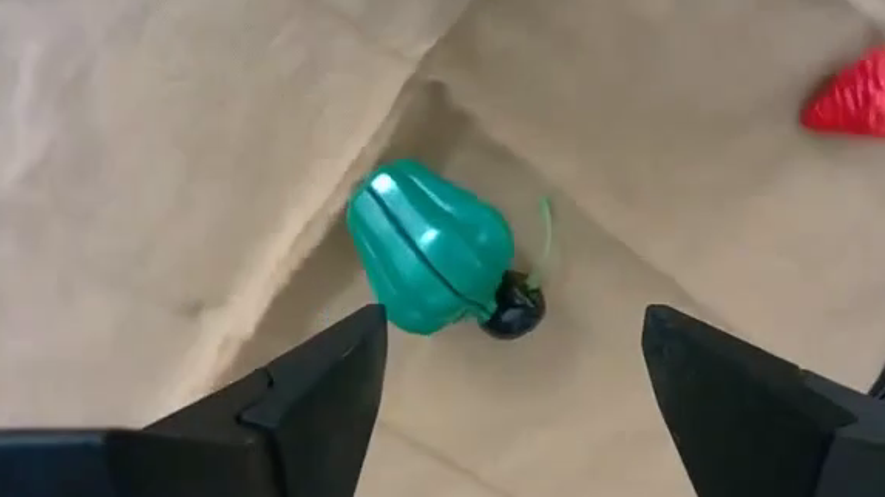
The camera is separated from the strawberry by 166 mm.
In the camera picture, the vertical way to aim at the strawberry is up.
